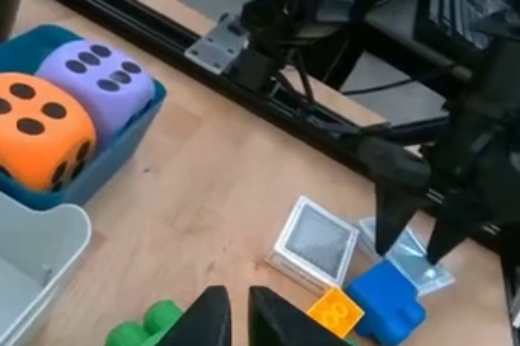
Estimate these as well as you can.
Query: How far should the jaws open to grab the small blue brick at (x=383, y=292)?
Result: Around 5.8 cm
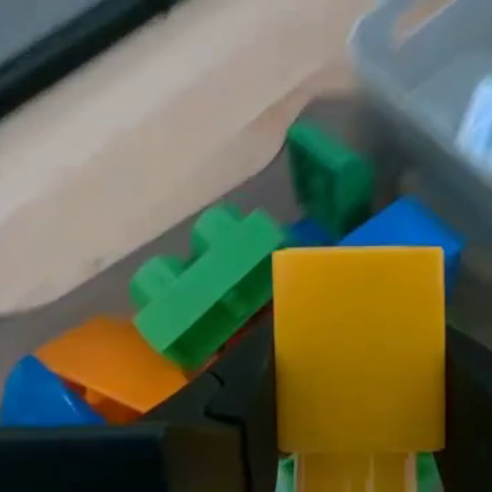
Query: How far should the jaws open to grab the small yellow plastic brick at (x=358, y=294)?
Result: Around 3.2 cm
